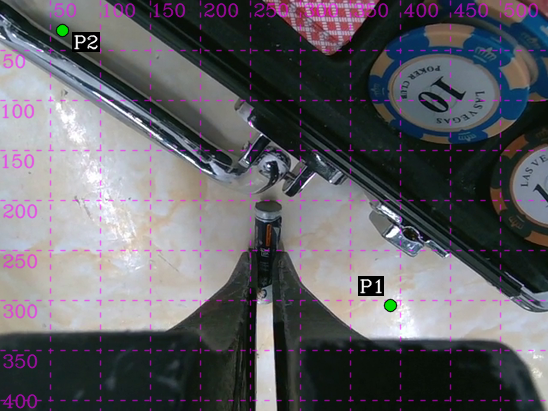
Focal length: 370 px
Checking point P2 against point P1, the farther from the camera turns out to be point P1.
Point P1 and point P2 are 16 cm apart.
